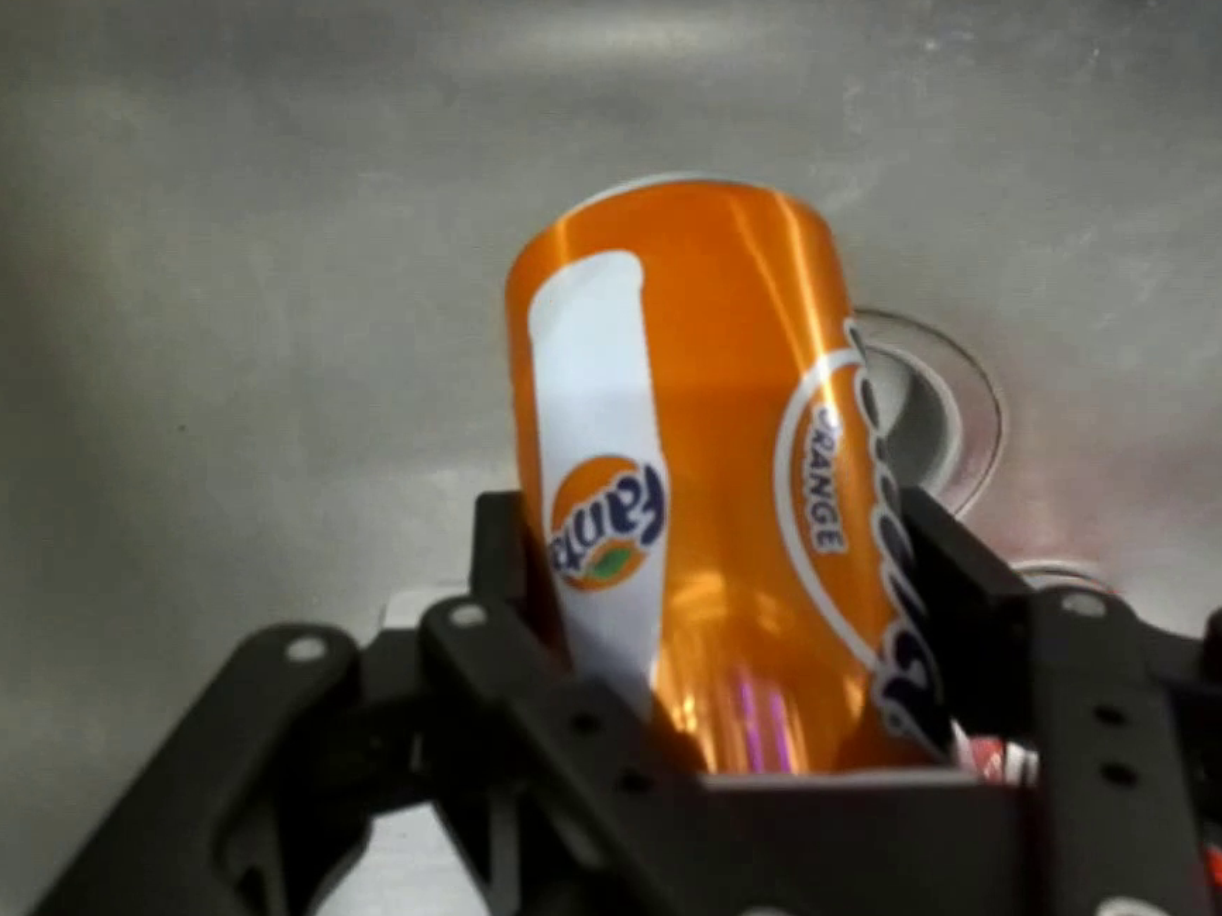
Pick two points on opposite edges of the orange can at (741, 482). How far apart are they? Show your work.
Real size ≈ 5.1 cm
Edges: (530, 527), (884, 452)
Size in the image = √((884 - 530)² + (527 - 452)²) = 362 px
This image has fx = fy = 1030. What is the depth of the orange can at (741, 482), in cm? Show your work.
Depth = focal length × real size / size in the image = 1030 × 5.1 / 362 = 14.5 cm
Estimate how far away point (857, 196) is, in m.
0.22
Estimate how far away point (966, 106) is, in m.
0.21
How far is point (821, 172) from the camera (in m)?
0.22
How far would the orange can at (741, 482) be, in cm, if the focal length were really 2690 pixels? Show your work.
Depth = focal length × real size / size in the image = 2690 × 5.1 / 362 = 37.9 cm
